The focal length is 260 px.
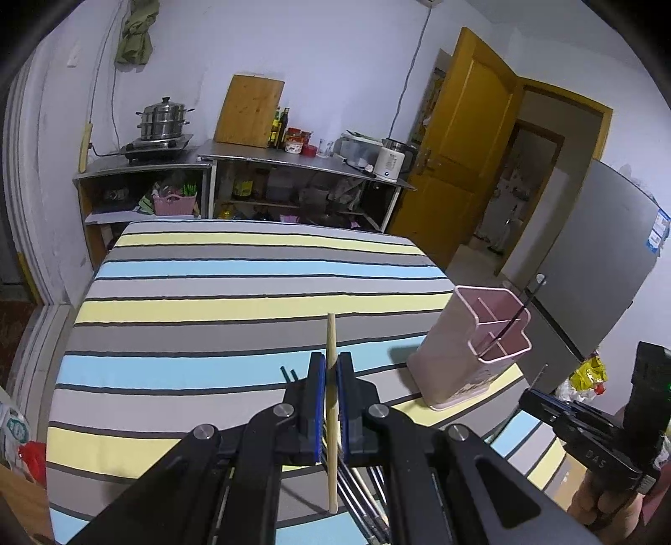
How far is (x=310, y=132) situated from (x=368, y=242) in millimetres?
1173

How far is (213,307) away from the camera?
0.342 m

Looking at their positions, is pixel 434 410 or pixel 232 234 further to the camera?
pixel 232 234

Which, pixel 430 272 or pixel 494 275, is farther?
pixel 494 275

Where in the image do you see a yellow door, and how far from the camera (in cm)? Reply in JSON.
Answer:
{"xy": [466, 138], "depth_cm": 133.9}

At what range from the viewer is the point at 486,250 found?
3314 mm

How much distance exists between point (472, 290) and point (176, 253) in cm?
49.0

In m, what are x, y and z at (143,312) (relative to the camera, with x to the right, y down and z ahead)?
(-0.267, 0.029, 0.292)

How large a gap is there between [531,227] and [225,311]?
321.2cm

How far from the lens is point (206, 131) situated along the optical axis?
1.178 metres

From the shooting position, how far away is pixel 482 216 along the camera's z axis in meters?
3.042

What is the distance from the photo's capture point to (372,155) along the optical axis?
1381 millimetres

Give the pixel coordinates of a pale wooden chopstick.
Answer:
[331,336]

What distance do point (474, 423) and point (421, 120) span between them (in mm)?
1972

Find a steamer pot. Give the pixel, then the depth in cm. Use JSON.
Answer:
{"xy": [164, 120], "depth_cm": 81.4}

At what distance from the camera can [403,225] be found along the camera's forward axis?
5.510ft

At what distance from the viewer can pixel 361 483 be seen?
0.212 metres

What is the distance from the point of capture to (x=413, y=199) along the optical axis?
61.04 inches

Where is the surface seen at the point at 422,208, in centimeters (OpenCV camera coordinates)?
(62.0, -57.6, 162.8)

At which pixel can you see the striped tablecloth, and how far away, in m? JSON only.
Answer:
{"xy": [235, 302], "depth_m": 0.364}

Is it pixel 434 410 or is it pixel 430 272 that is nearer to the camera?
pixel 434 410
